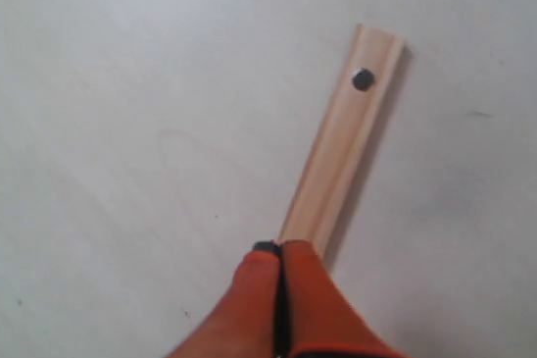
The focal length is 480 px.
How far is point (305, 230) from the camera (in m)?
0.175
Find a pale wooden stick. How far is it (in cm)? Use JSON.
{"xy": [339, 144], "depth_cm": 17.1}
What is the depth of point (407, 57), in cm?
17.0
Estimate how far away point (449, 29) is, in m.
0.166
